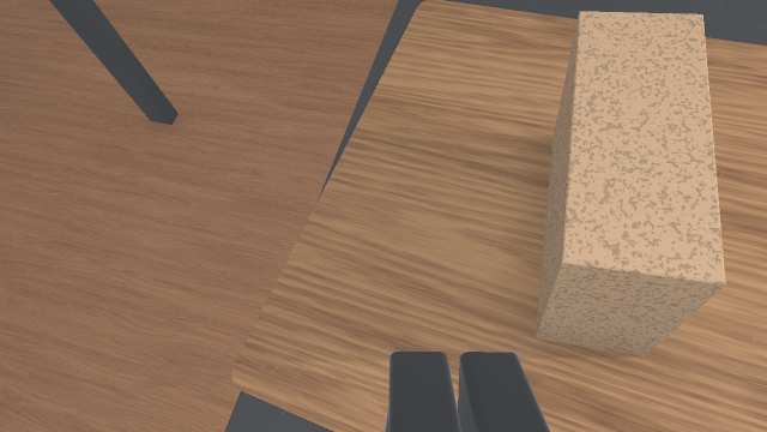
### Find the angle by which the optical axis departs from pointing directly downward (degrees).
30

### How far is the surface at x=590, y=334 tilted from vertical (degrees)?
0

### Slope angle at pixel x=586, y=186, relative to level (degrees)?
0

